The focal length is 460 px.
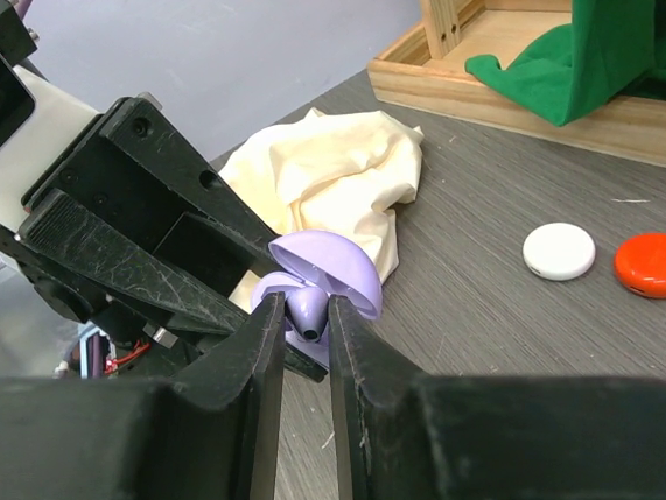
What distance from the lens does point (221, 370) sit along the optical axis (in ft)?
0.275

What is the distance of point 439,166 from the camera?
481mm

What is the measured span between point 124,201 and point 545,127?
15.76 inches

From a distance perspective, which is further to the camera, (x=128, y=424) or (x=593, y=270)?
(x=593, y=270)

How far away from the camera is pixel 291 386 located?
0.368m

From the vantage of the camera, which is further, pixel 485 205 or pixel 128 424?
pixel 485 205

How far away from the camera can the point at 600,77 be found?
13.74 inches

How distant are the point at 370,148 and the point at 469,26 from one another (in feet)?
1.039

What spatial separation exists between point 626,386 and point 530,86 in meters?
0.439

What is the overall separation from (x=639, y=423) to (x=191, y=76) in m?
0.689

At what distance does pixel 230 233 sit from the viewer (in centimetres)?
18.1

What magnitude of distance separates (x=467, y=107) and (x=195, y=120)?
0.389 m

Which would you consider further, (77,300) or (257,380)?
(77,300)

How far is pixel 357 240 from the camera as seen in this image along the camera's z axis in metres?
0.382

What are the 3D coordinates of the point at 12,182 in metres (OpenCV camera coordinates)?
(-0.122, -0.026, 0.167)

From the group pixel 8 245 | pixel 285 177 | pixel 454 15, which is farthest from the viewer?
pixel 454 15

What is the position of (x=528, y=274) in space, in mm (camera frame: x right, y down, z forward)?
(153, 19, 364)

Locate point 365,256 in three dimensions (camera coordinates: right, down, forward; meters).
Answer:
(0.011, 0.002, 0.154)

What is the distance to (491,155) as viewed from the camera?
46.6 centimetres

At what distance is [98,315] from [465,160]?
38.4 cm

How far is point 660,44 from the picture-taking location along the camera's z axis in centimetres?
42.2

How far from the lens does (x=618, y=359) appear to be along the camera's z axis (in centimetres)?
30.1

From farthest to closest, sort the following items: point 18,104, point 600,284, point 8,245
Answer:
1. point 600,284
2. point 8,245
3. point 18,104
